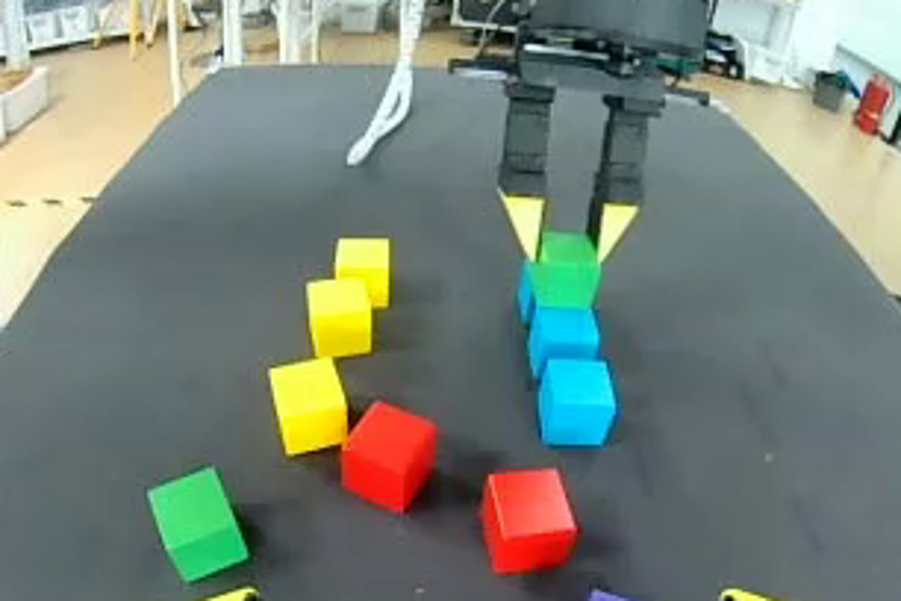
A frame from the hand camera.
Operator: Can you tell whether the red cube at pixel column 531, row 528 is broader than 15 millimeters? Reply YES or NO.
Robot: YES
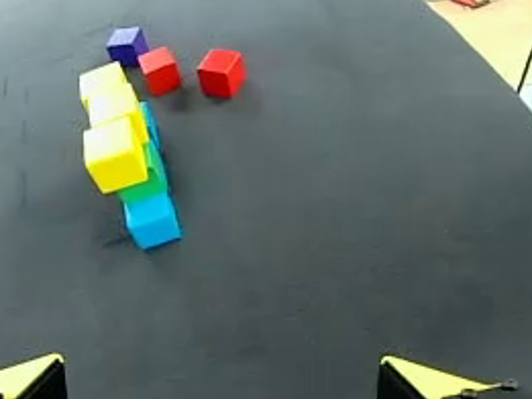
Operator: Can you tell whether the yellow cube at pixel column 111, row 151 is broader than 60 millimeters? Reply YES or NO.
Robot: NO
